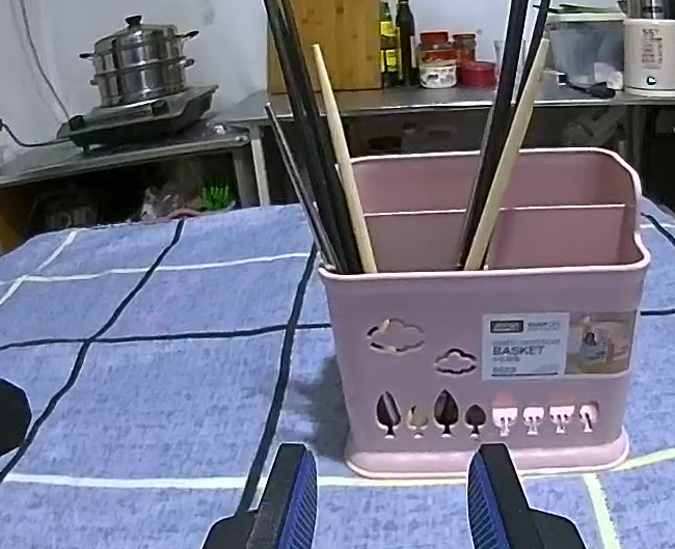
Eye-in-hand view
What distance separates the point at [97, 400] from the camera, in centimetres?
40.3 cm
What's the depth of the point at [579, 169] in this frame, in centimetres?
32.3 cm
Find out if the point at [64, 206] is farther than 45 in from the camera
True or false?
true
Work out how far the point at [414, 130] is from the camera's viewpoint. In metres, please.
1.665 m
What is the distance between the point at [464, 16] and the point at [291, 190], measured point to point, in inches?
26.5 in
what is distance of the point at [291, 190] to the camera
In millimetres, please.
1645 mm
